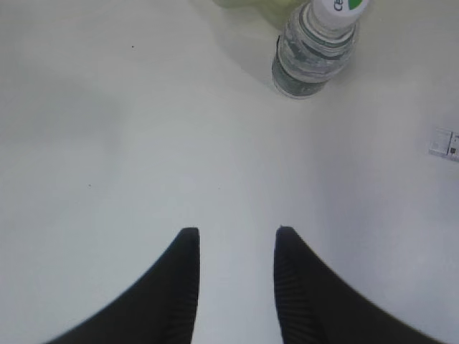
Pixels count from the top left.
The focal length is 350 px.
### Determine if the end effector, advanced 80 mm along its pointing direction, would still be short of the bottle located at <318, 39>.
Yes.

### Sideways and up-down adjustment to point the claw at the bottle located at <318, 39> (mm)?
Right: 58 mm / up: 66 mm.

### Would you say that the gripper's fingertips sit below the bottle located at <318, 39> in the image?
Yes.

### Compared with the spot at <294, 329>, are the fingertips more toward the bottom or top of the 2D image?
Top.

